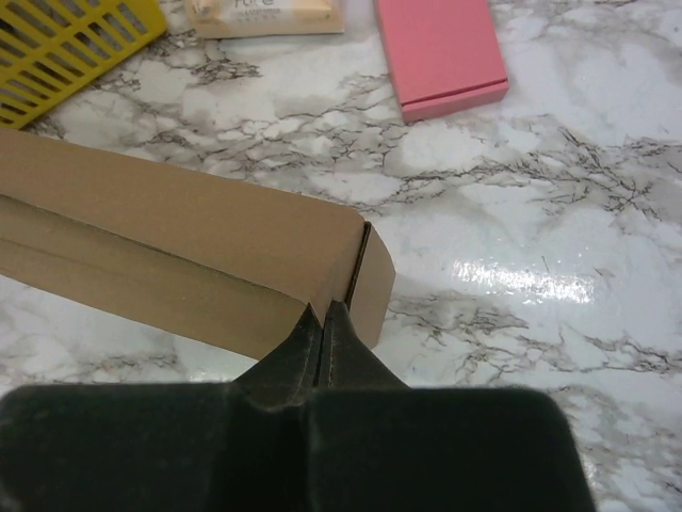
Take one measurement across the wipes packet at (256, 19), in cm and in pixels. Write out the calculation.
Physical size ~ 12.9 cm
Edge pixels: (190, 19), (343, 19)
Apparent size = 343 - 190 = 153 px
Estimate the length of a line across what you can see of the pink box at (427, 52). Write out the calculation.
Physical size ~ 8.2 cm
Edge pixels: (389, 63), (495, 35)
Apparent size = sqrt((495 - 389)**2 + (63 - 35)**2) = 110 px
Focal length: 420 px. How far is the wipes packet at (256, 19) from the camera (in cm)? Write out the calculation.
Distance from the camera = focal length * physical size / apparent size = 420 * 12.9 / 153 = 35.4 cm
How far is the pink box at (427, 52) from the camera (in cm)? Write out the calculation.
Distance from the camera = focal length * physical size / apparent size = 420 * 8.2 / 110 = 31.3 cm
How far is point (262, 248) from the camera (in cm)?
16.4
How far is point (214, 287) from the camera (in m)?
0.174
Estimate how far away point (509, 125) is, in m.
0.329
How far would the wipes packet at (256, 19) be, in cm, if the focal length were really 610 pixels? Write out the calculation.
Distance from the camera = focal length * physical size / apparent size = 610 * 12.9 / 153 = 51.4 cm
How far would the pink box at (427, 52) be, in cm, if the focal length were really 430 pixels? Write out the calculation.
Distance from the camera = focal length * physical size / apparent size = 430 * 8.2 / 110 = 32.1 cm
